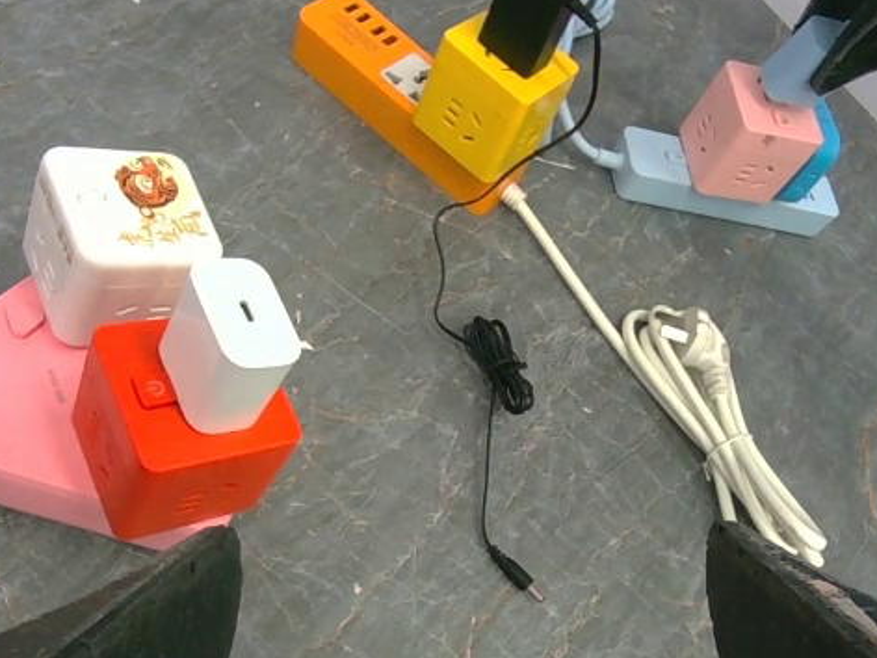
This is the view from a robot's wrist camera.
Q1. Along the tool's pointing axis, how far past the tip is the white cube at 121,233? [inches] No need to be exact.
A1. 7

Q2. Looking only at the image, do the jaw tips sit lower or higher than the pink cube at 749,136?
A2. lower

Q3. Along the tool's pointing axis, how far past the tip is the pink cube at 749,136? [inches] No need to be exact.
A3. 15

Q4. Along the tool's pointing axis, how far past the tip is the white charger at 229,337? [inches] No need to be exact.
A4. 4

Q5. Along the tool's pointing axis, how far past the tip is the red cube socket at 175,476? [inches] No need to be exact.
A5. 3

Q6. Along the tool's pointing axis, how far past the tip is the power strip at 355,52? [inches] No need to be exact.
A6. 16

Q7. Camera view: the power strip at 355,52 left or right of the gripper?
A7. left

